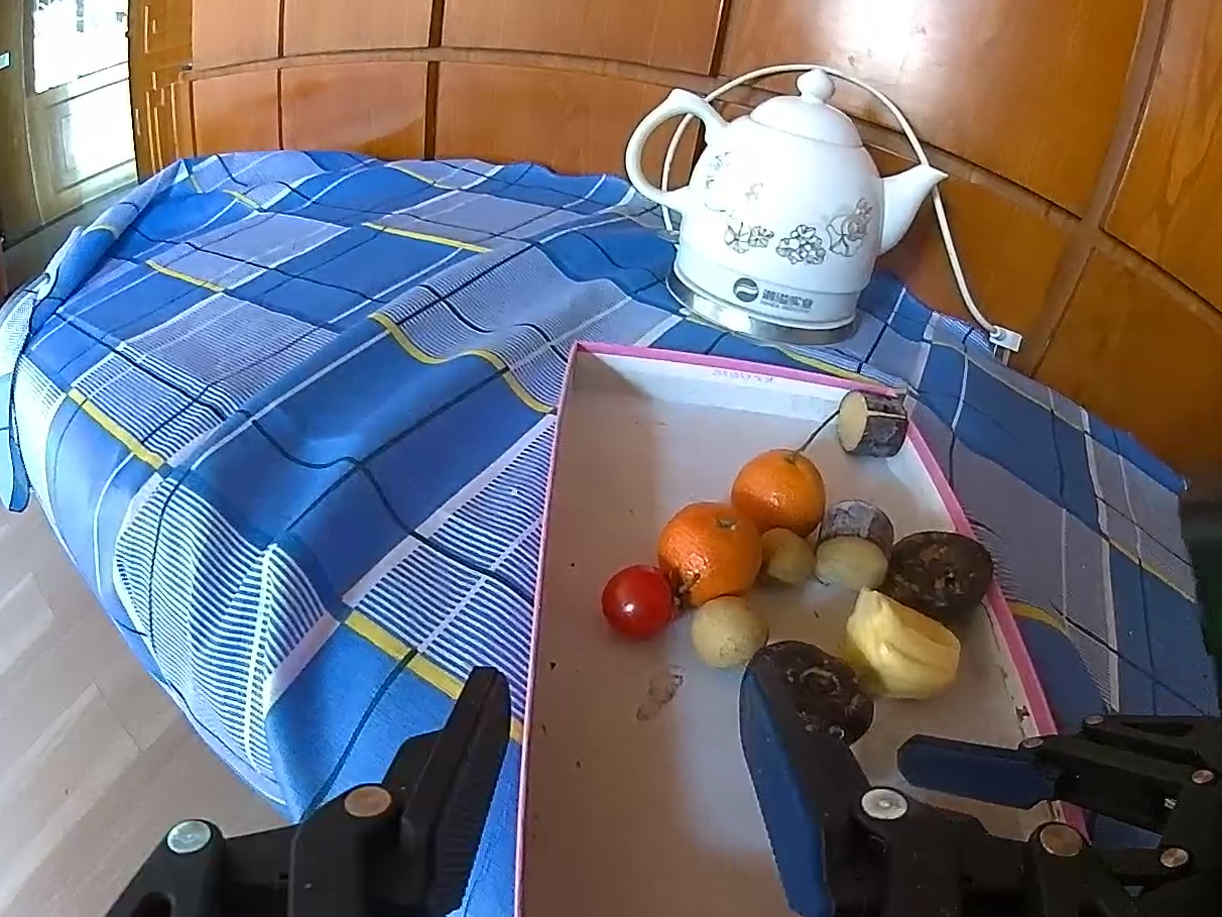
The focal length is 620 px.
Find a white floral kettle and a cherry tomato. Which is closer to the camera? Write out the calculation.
White floral kettle: pixel (786, 205), depth ≈ 35.4 cm
Cherry tomato: pixel (635, 601), depth ≈ 20.9 cm
Compare the depths: 20.9 < 35.4
Answer: cherry tomato
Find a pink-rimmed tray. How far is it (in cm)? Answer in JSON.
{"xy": [652, 916], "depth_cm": 15.2}
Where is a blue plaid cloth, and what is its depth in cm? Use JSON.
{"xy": [271, 396], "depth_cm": 27.8}
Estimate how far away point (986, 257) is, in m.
0.466
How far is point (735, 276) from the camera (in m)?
0.398
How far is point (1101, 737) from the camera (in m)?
0.142
